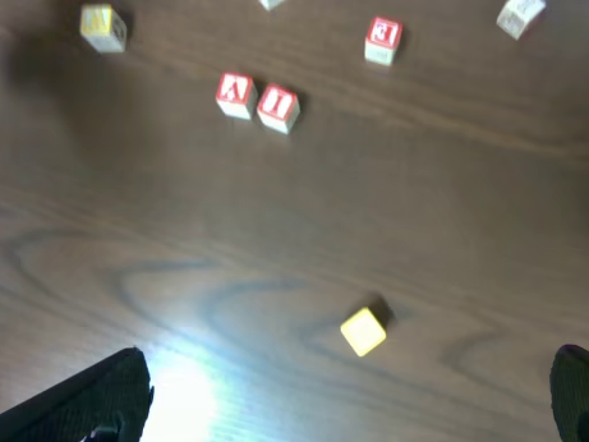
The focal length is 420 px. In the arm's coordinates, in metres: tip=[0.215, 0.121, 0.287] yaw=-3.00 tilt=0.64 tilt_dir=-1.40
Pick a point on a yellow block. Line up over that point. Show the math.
Yellow block: pixel (363, 331)
Going straight down, the gripper lands at: (350, 334)
Offset right in the image: about 0.010 m
Offset up in the image: about 0.003 m
Image right, in the arm's axes = (cos(yaw), sin(yaw)) = (cos(-3.00), sin(-3.00)) = (-0.990, -0.141)
Image up, in the arm's axes = (-sin(yaw), cos(yaw)) = (0.141, -0.990)
Move = offset right * image right + offset up * image up = 0.010 * (-0.990, -0.141) + 0.003 * (0.141, -0.990) = (-0.009, -0.004) m
Target = tip + move = (0.215, 0.121) + (-0.009, -0.004) = (0.206, 0.117) m
Distance to move = sqrt((-0.009)^2 + (-0.004)^2) = 0.010 m
Lined up before the move (within 0.02 m)? 0.010 < 0.02, so yes
